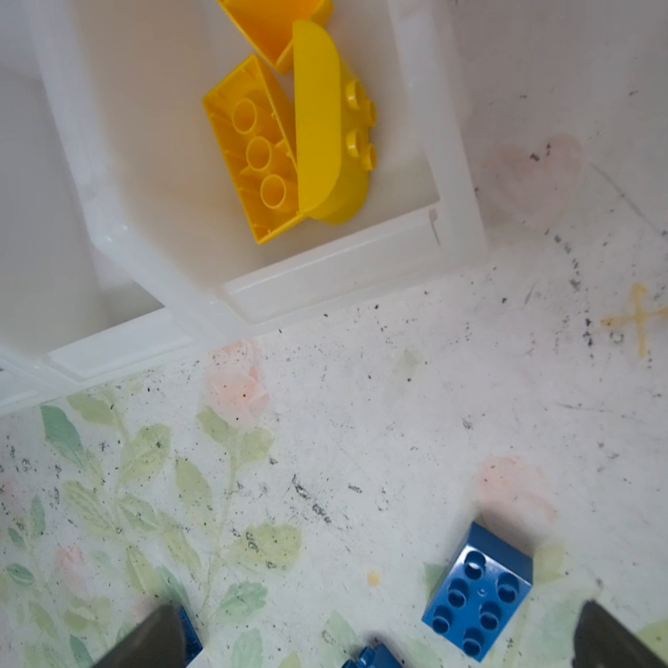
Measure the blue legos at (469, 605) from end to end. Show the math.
Real span ≈ 5.1 cm
Edges: (448, 640), (509, 543)
Apparent span = sqrt((509 - 448)^2 + (640 - 543)^2) = 115 px
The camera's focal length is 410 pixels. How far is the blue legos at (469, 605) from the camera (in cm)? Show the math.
Distance = focal length * real span / apparent span = 410 * 5.1 / 115 = 18.2 cm
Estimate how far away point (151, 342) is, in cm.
20.3
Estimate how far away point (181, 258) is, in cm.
15.8
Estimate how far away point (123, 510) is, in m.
0.288
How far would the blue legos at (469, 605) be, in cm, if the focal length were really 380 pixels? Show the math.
Distance = focal length * real span / apparent span = 380 * 5.1 / 115 = 16.9 cm
